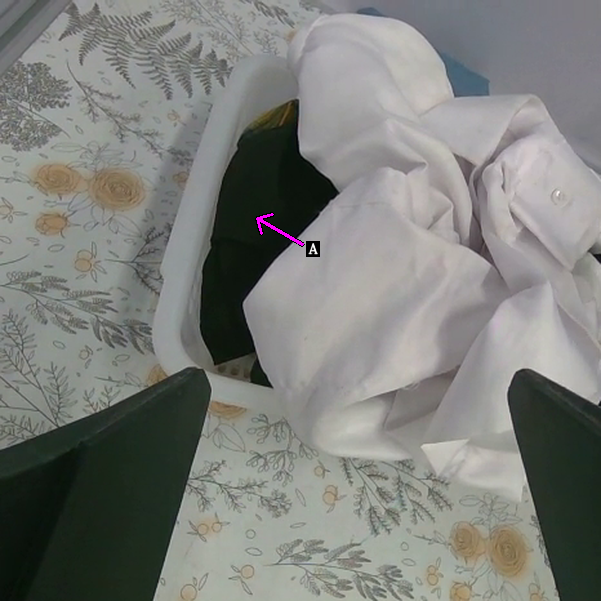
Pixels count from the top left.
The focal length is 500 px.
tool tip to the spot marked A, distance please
Roughly 0.177m.

